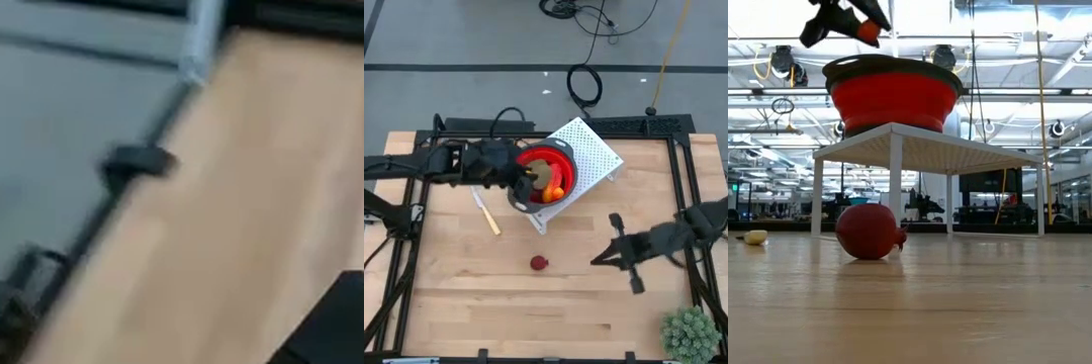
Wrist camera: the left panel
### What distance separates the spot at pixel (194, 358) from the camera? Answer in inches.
15.5 inches

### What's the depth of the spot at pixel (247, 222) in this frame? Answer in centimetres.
47.2 centimetres

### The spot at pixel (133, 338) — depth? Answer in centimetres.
41.2 centimetres

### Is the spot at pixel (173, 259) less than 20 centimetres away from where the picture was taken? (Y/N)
N

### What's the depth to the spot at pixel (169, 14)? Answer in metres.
0.709 metres

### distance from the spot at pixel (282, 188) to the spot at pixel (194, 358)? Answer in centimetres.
16.3 centimetres

